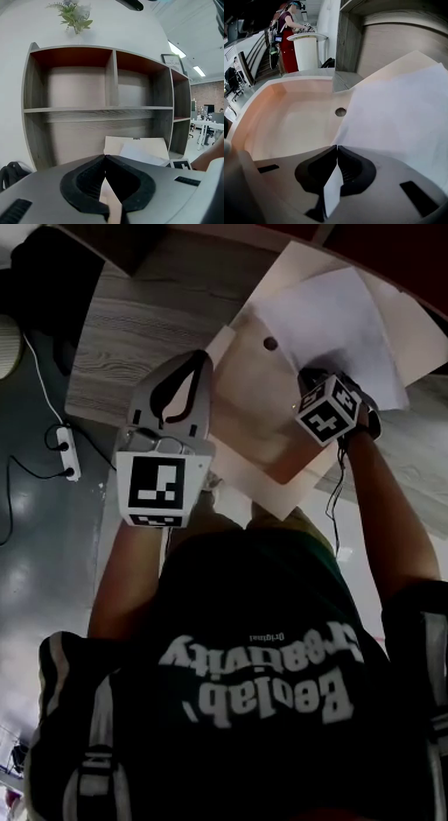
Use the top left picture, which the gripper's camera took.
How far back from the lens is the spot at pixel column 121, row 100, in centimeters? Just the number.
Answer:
41.3
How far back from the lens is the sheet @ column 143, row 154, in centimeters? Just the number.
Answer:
32.1
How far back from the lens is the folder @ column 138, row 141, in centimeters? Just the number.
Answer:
37.3
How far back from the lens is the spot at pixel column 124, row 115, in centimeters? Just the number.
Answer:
39.8
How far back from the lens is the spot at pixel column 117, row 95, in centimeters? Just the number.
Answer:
26.2
